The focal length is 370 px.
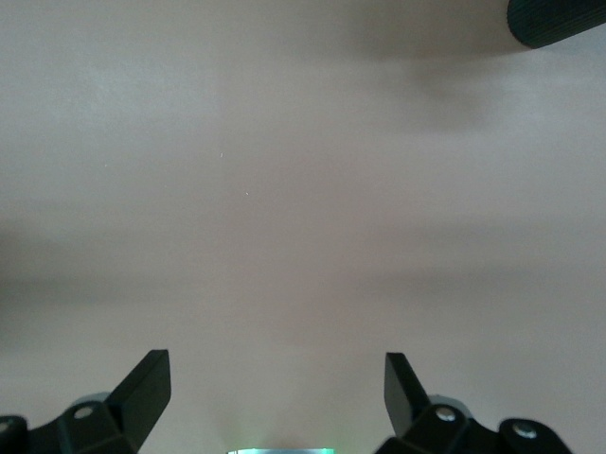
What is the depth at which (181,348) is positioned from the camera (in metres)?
0.611

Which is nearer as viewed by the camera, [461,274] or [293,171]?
[293,171]

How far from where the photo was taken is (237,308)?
0.595 m

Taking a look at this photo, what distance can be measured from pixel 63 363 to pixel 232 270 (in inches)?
13.30

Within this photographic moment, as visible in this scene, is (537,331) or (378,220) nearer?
(378,220)

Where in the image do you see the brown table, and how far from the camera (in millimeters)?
(303, 189), 550 millimeters

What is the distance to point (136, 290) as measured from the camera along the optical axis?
1.922 ft

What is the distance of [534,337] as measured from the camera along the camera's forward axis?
61.3 cm

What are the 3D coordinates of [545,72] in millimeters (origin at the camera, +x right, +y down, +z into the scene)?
(341, -222, 514)

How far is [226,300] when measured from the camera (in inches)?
23.27

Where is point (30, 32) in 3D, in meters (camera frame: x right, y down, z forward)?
(-0.374, -0.267, 0.495)

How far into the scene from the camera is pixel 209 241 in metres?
0.568

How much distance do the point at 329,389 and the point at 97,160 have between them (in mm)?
525

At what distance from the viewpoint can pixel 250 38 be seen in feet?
1.640

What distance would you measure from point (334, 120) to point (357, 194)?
11.3 cm

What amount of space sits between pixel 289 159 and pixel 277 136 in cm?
3.6

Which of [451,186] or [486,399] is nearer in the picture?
[451,186]

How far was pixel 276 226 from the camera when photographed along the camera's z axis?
22.17 inches
